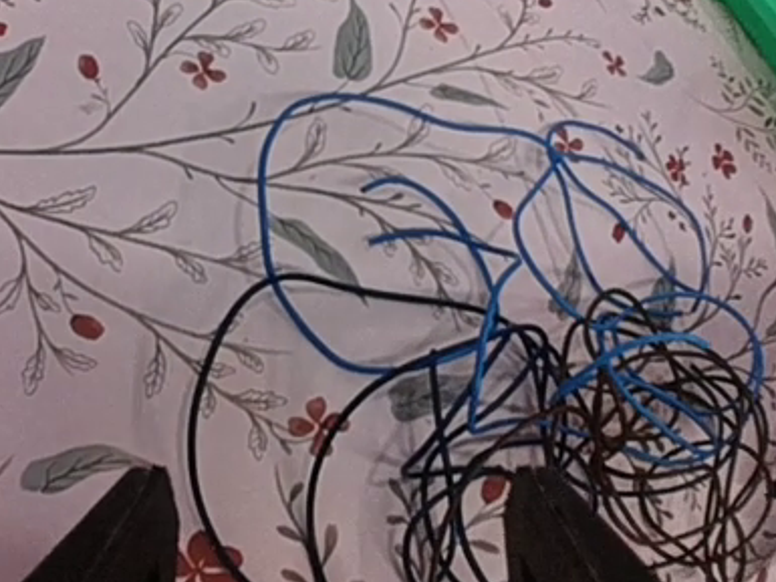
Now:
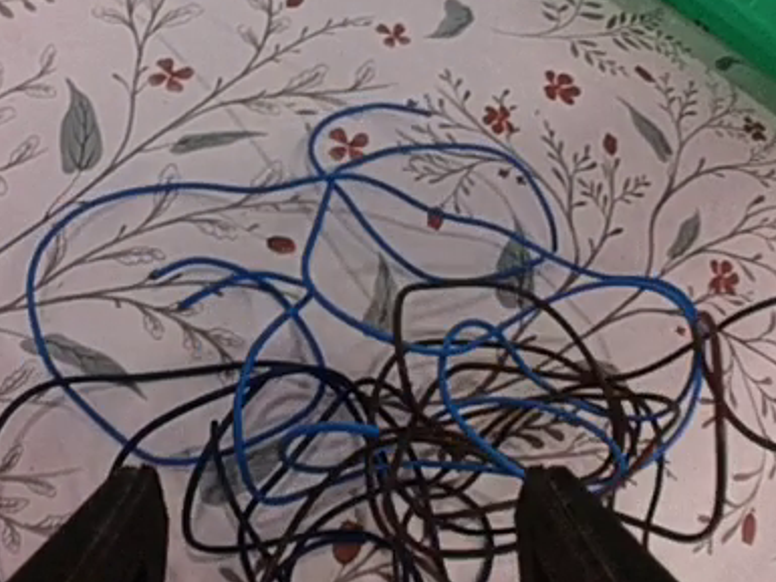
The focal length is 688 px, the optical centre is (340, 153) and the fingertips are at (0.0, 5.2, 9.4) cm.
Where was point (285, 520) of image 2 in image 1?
[473, 453]
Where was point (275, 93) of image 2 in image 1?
[520, 76]
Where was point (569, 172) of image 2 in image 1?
[715, 234]
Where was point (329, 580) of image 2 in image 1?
[473, 513]
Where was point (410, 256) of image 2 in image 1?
[591, 258]
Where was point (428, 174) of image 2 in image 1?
[620, 193]
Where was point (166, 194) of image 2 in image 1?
[420, 129]
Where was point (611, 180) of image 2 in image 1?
[742, 253]
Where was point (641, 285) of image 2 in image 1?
[744, 348]
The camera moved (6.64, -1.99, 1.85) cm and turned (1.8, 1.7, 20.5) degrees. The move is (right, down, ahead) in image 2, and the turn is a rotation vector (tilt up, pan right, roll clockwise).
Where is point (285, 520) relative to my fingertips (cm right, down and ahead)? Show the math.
In image 1: (473, 453)
Lens distortion: too large to triangulate
Estimated depth ≈ 15.4 cm
Right of the camera ≈ -1.4 cm
Down from the camera ≈ 9.1 cm
From the fingertips = (right, down, depth) - fingertips = (-1.4, 9.1, 15.4) - (0.0, 5.2, 9.4) = (-1.4, 3.9, 6.0) cm
If I closed now, would that point be between the fingertips? no
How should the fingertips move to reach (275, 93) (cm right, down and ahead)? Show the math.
In image 1: (520, 76)
Lens distortion: small
Corrected for the turn = (520, 76) rotated by (-1.8, -1.7, -20.5) degrees = (464, 44)
Disparity in x = 464 - 275 = 189 px
Pixels from centre = 464 - 340 = 124 px
Depth = (focal length * move right - pixels from centre * move ahead) / disparity = (688 * 6.64 - 124 * 1.85) / 189 = (4568.32 - 229.4) / 189 = 4338.92 / 189 = 23.0 cm
Right of the camera = (x - centre x) * depth / focal length = (275 - 340) * 23.0 / 688 = -2.2 cm
Down from the camera = (y - centre y) * depth / focal length = (93 - 153) * 23.0 / 688 = -2.0 cm
From the fingertips = (right, down, depth) - fingertips = (-2.2, -2.0, 23.0) - (0.0, 5.2, 9.4) = (-2.2, -7.2, 13.6) cm
If I closed now, would that point be between the fingertips? no
